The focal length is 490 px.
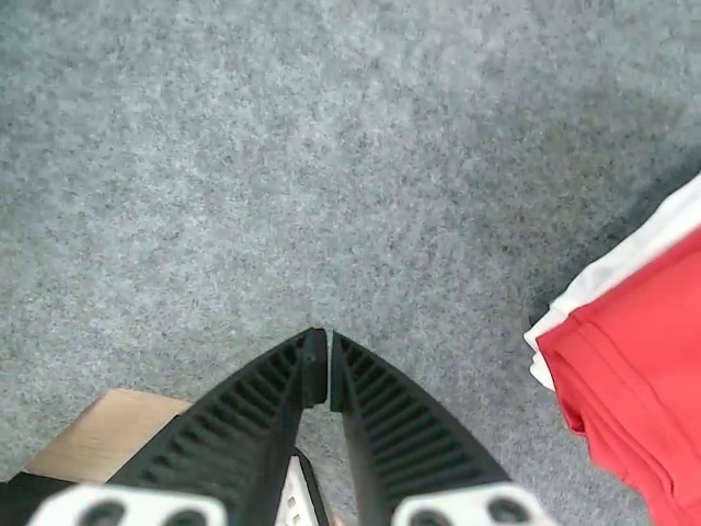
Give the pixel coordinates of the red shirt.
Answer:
[642, 373]

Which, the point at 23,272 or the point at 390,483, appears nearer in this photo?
the point at 390,483

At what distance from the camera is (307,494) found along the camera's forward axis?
25.8 centimetres

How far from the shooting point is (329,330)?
0.245m

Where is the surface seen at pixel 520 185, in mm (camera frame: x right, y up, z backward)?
(76, 37, -235)

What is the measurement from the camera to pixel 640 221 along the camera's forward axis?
0.800 ft

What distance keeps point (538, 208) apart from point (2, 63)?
248mm

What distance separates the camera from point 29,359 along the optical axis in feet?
0.778

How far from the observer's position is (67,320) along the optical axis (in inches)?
9.29

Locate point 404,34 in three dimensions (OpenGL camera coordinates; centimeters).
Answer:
(1.9, 10.0, -21.6)

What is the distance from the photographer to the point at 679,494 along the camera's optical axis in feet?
0.679

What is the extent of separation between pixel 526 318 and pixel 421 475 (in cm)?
18.3

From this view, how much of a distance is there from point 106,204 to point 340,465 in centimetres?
16.9

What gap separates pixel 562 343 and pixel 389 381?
0.113m

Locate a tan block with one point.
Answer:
(104, 433)

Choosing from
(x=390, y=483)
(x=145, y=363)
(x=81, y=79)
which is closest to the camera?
(x=390, y=483)

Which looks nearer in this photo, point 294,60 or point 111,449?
point 294,60

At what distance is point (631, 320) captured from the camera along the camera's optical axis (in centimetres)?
19.0

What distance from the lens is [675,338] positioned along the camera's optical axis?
0.190 meters
